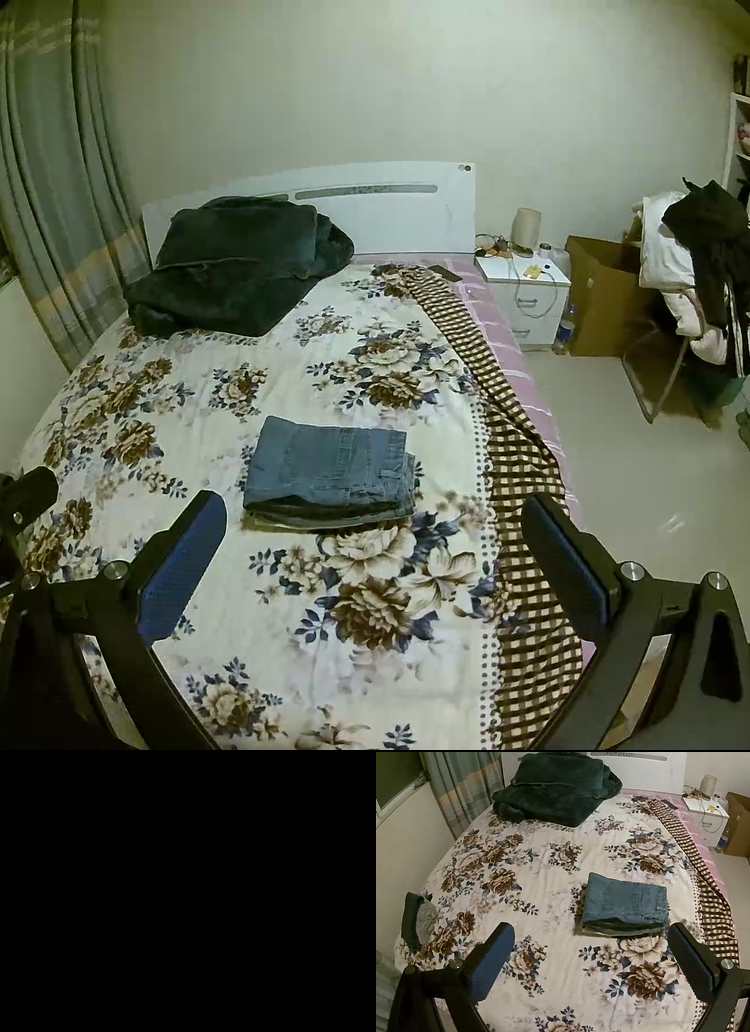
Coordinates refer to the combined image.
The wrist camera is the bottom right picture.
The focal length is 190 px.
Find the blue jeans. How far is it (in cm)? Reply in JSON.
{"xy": [625, 905], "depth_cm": 65.7}
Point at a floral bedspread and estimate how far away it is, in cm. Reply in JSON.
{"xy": [532, 881], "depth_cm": 87.5}
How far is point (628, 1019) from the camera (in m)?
0.470
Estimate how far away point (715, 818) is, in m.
1.410
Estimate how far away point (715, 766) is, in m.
1.356
